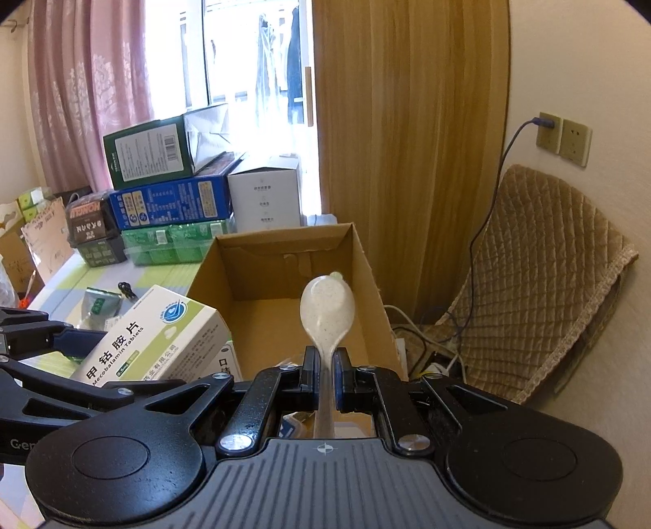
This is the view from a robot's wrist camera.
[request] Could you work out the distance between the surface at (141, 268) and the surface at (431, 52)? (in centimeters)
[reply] 84.1 centimeters
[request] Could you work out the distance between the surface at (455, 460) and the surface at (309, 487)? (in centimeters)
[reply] 2.9 centimeters
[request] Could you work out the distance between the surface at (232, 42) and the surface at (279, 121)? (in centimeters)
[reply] 66.2 centimeters
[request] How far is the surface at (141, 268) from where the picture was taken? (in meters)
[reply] 0.613 meters
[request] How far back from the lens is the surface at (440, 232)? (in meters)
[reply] 0.828 meters
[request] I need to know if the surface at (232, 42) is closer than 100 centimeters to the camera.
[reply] no
